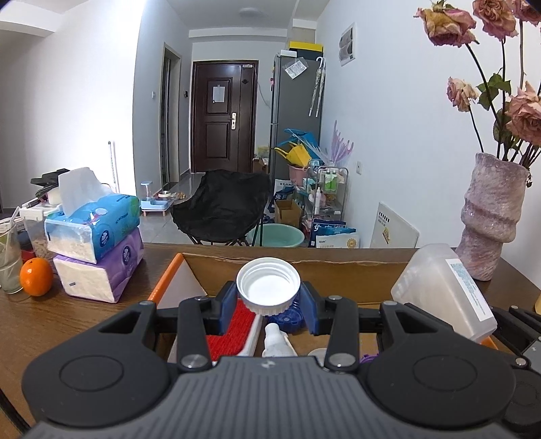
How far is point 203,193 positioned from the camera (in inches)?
63.65

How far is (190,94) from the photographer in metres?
3.97

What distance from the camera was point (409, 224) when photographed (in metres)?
1.07

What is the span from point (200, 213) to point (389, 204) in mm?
1122

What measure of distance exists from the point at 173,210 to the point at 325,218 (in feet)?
3.80

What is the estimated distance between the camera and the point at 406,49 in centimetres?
93.6

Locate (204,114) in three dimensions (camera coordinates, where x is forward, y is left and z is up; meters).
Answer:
(4.182, 1.185, 2.005)

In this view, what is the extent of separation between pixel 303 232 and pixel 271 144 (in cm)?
126.5

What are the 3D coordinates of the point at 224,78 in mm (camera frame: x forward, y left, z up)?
(3933, 811, 2629)

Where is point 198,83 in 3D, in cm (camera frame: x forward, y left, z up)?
(392.9, 127.7, 257.0)

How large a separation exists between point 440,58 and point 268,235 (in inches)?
64.27

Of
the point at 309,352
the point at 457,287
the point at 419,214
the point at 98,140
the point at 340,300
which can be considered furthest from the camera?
the point at 98,140

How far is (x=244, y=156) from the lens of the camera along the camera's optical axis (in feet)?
14.82

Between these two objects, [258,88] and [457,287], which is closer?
[457,287]

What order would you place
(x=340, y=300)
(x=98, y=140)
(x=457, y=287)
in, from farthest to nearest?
(x=98, y=140), (x=457, y=287), (x=340, y=300)

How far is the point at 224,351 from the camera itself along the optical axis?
185 mm

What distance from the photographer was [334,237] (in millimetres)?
1632

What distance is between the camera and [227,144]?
442.8cm

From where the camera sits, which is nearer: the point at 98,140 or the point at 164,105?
the point at 98,140

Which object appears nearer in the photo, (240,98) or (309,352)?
(309,352)

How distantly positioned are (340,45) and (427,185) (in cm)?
166.1

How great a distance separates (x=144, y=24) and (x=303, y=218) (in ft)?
8.83

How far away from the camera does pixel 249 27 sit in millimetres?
3319
